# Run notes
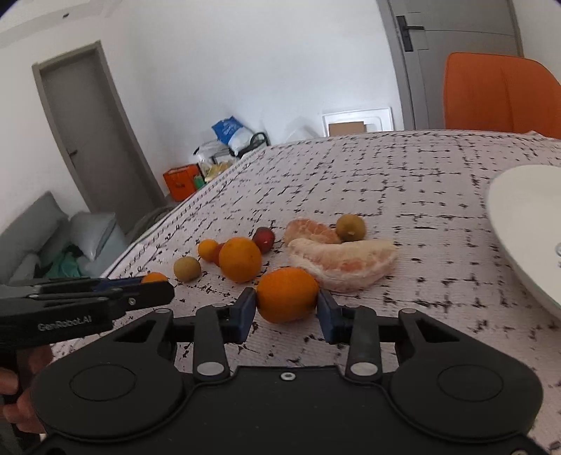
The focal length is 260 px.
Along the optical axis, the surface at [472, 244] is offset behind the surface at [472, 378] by 5.3 inches.
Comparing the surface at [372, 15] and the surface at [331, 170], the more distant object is the surface at [372, 15].
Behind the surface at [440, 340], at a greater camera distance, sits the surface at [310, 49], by 51.4 inches.
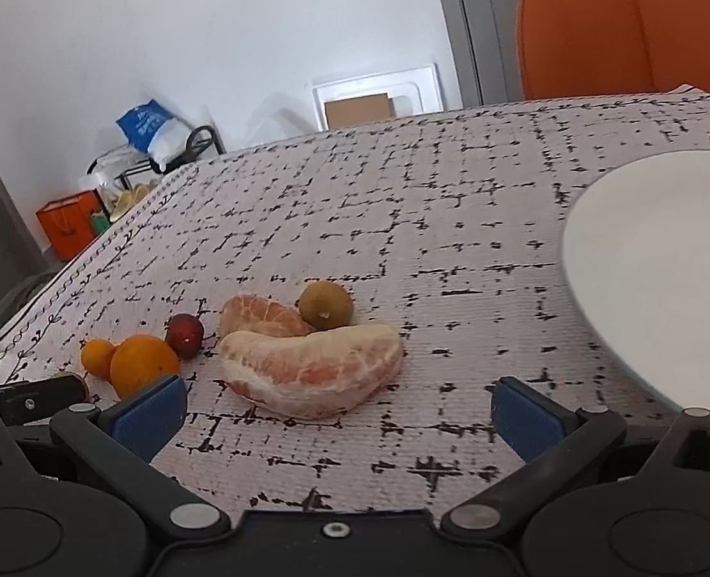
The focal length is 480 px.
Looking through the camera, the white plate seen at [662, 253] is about 8.1 inches away.
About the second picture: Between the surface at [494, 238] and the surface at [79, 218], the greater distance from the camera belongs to the surface at [79, 218].
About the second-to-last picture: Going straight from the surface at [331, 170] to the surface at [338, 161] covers 1.3 inches.
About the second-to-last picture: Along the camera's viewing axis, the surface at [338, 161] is 15.0 inches out.
